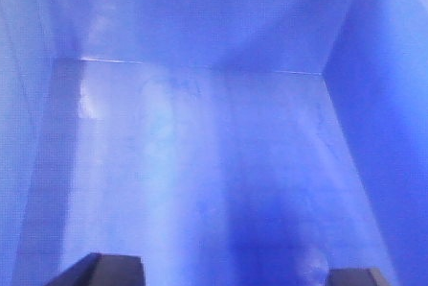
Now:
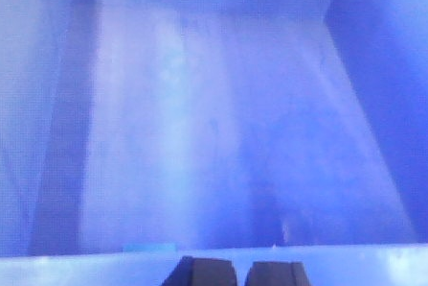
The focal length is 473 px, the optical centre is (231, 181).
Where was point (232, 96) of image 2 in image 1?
[223, 171]
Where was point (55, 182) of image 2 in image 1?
out of view
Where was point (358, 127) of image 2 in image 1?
[358, 206]
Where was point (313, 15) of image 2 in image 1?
[311, 70]
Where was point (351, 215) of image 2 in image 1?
out of view
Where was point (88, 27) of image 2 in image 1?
[70, 92]
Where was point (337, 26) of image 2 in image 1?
[336, 85]
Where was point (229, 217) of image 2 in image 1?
out of view
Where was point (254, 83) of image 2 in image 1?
[247, 155]
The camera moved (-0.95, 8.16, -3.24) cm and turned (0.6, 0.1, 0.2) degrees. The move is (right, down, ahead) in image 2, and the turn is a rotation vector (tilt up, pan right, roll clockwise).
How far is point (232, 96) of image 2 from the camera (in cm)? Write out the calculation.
In image 1: (223, 171)
Lens distortion: small
Without the rotation = (223, 171) rotated by (-0.6, -0.1, -0.2) degrees = (222, 176)
Shift in y = 176 - 96 = 80 px
Pixels from centre = 176 - 181 = -5 px
Depth = (focal length * move down - pixels from centre * move ahead) / shift = (473 * 8.16 - (-5) * (-3.24)) / 80 = (3859.68 - 16.2) / 80 = 3843.48 / 80 = 48.0 cm
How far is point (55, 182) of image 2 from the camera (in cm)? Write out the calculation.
In image 1: out of view, so can't triangulate
Estimated depth ~ 37.5 cm
